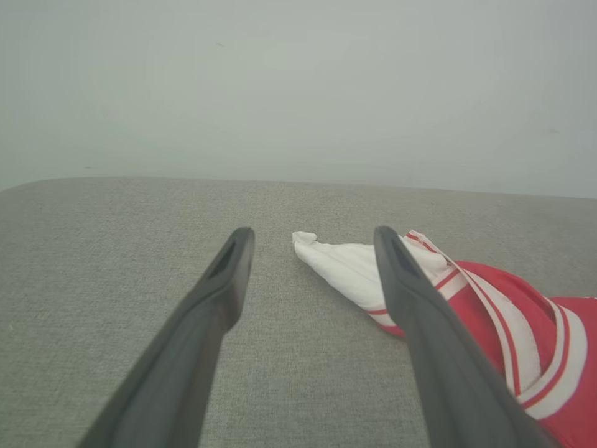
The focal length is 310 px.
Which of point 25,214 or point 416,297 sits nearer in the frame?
point 416,297

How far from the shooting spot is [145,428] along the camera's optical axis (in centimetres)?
5.3

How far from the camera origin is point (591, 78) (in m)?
0.512

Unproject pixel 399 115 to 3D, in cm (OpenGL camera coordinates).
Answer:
(19.0, 20.6, -55.8)

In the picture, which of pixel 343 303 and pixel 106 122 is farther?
pixel 106 122

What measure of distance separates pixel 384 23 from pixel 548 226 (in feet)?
1.297

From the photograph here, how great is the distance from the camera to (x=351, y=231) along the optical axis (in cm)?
33.7

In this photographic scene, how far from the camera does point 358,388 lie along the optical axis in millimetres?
197

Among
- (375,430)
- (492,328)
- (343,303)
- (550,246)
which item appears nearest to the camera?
(375,430)

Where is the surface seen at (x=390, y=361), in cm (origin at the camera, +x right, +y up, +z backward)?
(6.5, -9.6, -21.1)

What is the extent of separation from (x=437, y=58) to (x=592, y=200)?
358 mm

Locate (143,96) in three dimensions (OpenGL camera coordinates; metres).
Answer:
(-0.271, 0.223, -0.543)

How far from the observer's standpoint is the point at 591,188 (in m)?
0.647

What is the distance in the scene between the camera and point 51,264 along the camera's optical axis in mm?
284

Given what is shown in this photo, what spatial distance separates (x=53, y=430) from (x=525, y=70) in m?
0.760

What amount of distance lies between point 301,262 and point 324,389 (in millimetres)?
118

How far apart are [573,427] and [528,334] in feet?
0.180

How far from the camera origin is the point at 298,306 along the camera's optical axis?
248 mm

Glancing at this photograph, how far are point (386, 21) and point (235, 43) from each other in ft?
0.816

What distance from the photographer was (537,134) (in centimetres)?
57.5

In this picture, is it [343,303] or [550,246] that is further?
[550,246]

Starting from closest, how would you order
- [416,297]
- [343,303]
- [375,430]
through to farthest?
[416,297]
[375,430]
[343,303]

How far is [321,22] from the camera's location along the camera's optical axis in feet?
1.554
